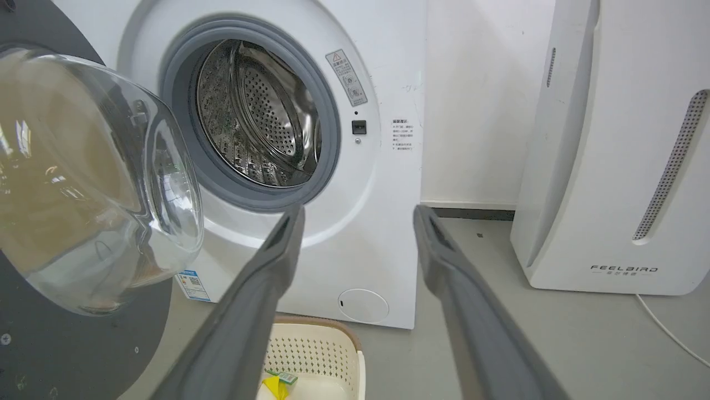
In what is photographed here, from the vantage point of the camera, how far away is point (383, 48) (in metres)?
0.35

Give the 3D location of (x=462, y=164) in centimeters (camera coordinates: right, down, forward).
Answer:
(36.4, -10.7, 91.1)

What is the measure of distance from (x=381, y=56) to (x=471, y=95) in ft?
1.87

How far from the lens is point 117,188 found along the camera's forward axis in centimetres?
24.3

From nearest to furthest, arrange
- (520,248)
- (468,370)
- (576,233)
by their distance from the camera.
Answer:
(468,370) → (576,233) → (520,248)

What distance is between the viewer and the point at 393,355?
0.58 metres

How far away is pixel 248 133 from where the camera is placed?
2.823 ft

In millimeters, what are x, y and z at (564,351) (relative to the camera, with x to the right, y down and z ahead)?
(442, 326, 551)

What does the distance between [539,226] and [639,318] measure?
0.30 metres

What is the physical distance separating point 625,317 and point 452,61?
77.9cm

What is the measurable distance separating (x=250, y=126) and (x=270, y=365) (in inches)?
26.34

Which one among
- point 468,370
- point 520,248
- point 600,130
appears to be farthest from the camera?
point 520,248

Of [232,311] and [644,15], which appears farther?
[644,15]

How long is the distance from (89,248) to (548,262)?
2.677 ft

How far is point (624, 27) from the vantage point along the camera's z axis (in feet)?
1.31

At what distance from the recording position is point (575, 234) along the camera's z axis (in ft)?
1.90

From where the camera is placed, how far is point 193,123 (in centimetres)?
54.3

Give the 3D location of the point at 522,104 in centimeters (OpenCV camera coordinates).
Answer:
(49.4, -27.2, 79.1)

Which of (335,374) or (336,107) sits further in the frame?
(335,374)

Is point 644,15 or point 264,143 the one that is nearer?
point 644,15

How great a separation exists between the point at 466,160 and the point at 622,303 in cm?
54.4

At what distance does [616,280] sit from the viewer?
2.036ft

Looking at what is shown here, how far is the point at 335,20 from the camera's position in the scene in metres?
0.35
